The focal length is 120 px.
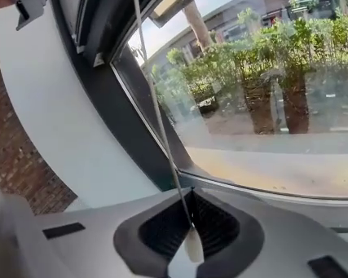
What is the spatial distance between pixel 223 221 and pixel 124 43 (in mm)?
436

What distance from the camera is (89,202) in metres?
0.461

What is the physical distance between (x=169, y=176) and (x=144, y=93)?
15.69 inches

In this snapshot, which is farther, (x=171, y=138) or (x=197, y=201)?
(x=171, y=138)

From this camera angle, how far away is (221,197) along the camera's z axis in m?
0.086

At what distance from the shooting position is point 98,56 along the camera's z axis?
29.5 centimetres

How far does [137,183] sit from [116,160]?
0.146m

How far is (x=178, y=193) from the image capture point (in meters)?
0.101

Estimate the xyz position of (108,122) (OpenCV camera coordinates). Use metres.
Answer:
(-0.240, -0.056, 0.434)

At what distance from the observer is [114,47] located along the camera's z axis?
0.300m

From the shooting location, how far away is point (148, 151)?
20.77 inches

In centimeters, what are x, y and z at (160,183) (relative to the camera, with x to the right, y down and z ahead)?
(-6.8, 20.9, 58.2)

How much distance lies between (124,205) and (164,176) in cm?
52.2

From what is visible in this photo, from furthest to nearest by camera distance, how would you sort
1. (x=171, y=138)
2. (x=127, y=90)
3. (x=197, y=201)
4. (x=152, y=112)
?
(x=171, y=138) > (x=152, y=112) > (x=127, y=90) > (x=197, y=201)

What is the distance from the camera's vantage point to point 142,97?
1.563 feet

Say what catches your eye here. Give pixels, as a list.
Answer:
- thin pull cord [148, 72]
- small white toggle [192, 244]

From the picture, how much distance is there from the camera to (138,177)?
54.4cm

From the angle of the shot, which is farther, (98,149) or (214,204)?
(98,149)
